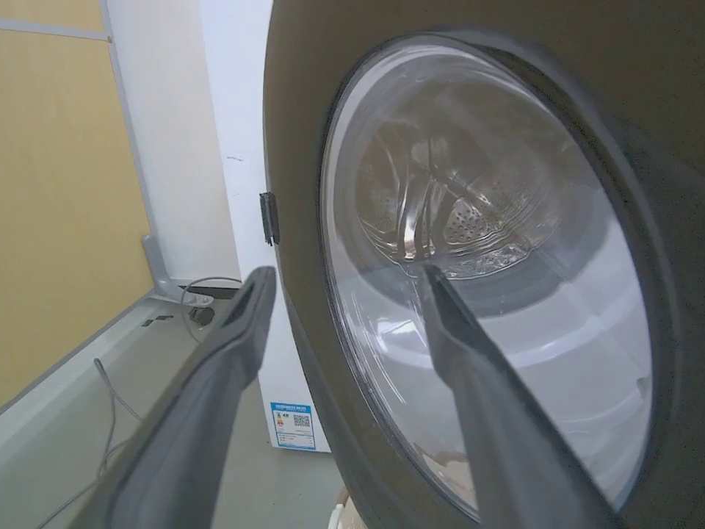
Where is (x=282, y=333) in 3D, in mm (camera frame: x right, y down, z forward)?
(-104, 101, 523)

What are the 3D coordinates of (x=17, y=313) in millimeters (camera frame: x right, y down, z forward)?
(-699, 102, 719)

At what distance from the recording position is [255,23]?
0.359 meters

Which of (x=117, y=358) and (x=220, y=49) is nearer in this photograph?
(x=220, y=49)

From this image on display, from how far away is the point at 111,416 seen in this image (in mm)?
771

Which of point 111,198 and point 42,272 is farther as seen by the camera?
point 111,198

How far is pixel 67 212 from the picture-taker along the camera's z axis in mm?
811

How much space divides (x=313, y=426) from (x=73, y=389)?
0.659m

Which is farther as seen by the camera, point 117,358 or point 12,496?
point 117,358

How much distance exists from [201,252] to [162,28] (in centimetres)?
61.3

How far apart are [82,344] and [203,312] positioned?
0.302 metres

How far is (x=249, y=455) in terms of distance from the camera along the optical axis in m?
0.670

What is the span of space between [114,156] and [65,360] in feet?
1.714

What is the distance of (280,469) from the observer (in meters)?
0.641

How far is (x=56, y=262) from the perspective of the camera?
0.798 metres

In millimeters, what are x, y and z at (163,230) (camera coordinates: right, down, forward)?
(-589, -105, 1100)

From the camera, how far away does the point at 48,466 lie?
0.663m

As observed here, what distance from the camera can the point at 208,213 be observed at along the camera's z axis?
1.059 m

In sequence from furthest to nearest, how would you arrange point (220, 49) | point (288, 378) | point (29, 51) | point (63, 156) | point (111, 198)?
1. point (111, 198)
2. point (63, 156)
3. point (29, 51)
4. point (288, 378)
5. point (220, 49)

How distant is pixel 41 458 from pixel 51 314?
302 mm

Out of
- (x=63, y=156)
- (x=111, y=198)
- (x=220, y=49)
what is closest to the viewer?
(x=220, y=49)

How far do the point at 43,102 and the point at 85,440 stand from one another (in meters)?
0.717

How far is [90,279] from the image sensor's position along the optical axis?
888 millimetres
